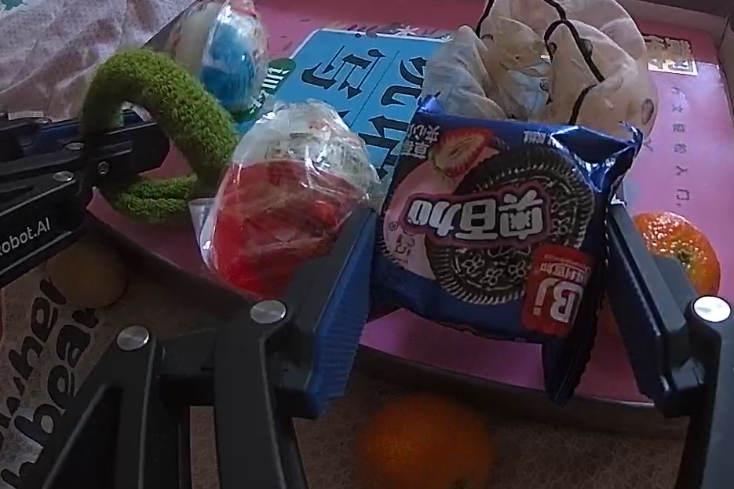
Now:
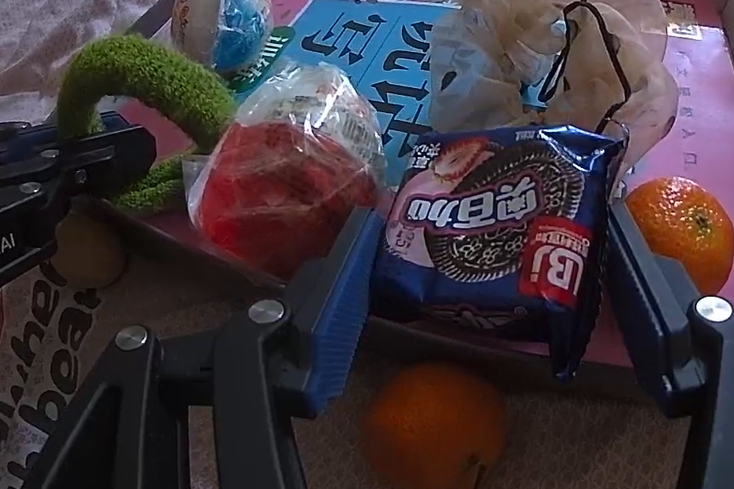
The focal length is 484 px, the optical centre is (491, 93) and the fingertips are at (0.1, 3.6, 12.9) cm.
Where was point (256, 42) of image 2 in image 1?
[246, 82]
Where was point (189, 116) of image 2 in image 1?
[191, 143]
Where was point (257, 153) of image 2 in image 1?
[262, 191]
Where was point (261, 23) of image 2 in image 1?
[251, 64]
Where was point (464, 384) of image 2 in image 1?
[454, 414]
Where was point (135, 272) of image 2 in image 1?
[134, 296]
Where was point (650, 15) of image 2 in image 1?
[642, 54]
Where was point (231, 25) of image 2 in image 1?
[222, 65]
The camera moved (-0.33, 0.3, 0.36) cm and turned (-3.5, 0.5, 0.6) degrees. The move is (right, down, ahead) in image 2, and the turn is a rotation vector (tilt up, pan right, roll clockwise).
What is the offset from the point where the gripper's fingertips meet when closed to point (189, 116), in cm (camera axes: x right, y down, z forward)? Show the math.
Match in image 1: (191, 143)
Lens distortion: too large to triangulate
Depth ≈ 12.8 cm
Right of the camera ≈ -9.3 cm
Down from the camera ≈ 0.7 cm
From the fingertips = (right, down, depth) - fingertips = (-9.3, 0.7, 12.8) - (0.1, 3.6, 12.9) = (-9.4, -2.9, -0.1) cm
Would closing now pinch that exact spot? no
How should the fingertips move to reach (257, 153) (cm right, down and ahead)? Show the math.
Match in image 1: (262, 191)
Lens distortion: significant, but it mostly cancels in the depth
Without the rotation = (262, 191) rotated by (3.5, -0.5, -0.6) degrees = (260, 163)
Parallax in y = 163 - 153 = 10 px
Pixels from centre = 163 - 93 = 70 px
Depth = (focal length × move down - pixels from centre × move ahead) / parallax = (484 × 0.3 - 70 × 0.36) / 10 = (145.2 - 25.2) / 10 = 120 / 10 = 12.0 cm
Right of the camera ≈ -6.4 cm
Down from the camera ≈ 1.6 cm
From the fingertips = (right, down, depth) - fingertips = (-6.4, 1.6, 12.0) - (0.1, 3.6, 12.9) = (-6.5, -2.0, -0.9) cm
Would closing now pinch that exact spot? no
